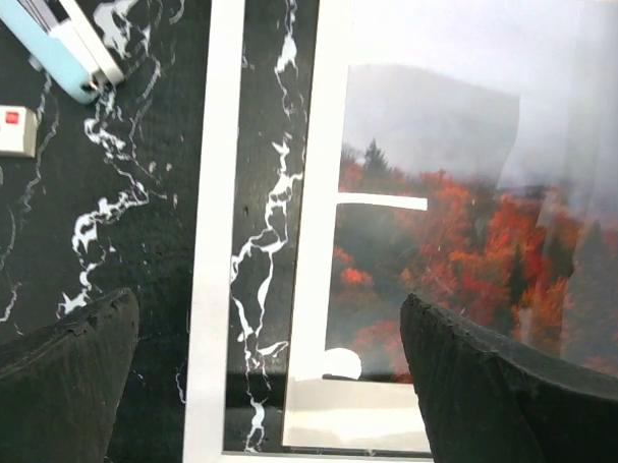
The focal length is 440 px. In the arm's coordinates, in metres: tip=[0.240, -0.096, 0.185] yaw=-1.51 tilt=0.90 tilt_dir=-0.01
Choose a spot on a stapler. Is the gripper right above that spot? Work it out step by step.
Stapler: at (47, 22)
Going straight down, the gripper lands at: (251, 277)
Offset right in the image ≈ -0.134 m
Offset up in the image ≈ 0.167 m
Image right, in the arm's axes = (cos(yaw), sin(yaw)) = (cos(-1.51), sin(-1.51)) = (0.061, -0.998)
Image up, in the arm's axes = (-sin(yaw), cos(yaw)) = (0.998, 0.061)
Move = offset right × image right + offset up × image up = -0.134 × (0.061, -0.998) + 0.167 × (0.998, 0.061) = (0.158, 0.144) m
Target = tip + move = (0.240, -0.096) + (0.158, 0.144) = (0.398, 0.048) m
Distance to move = √(0.158² + 0.144²) = 0.214 m
Lined up (within 0.02 m)? 0.214 ≥ 0.02, so no
